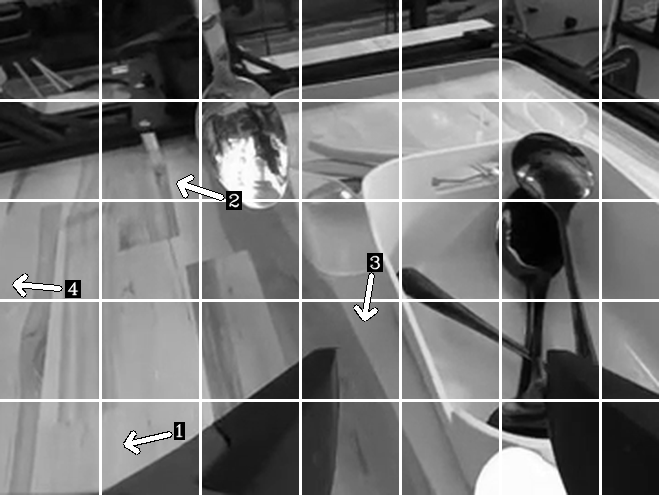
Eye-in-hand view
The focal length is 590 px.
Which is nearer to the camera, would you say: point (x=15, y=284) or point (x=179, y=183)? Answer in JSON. {"estimate": "point (x=15, y=284)"}
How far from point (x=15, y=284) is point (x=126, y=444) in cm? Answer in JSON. {"estimate_cm": 18.4}
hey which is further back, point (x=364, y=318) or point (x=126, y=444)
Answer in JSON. {"estimate": "point (x=364, y=318)"}
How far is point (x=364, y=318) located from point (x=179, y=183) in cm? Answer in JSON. {"estimate_cm": 23.9}
